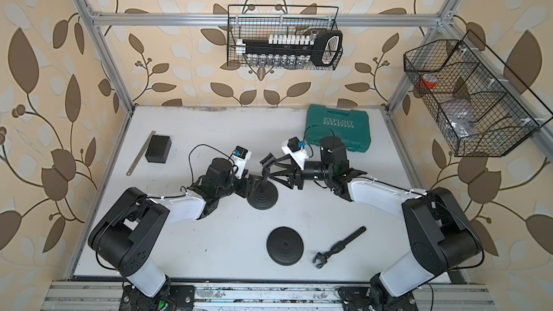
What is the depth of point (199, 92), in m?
1.207
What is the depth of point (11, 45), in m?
0.643
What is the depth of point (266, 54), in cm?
87.0
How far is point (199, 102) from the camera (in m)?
1.249
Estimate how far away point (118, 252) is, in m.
0.454
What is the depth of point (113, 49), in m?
1.044
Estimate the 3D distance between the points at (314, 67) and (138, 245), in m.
0.737
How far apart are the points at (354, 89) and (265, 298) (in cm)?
88.5
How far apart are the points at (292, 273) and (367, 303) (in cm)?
21.0
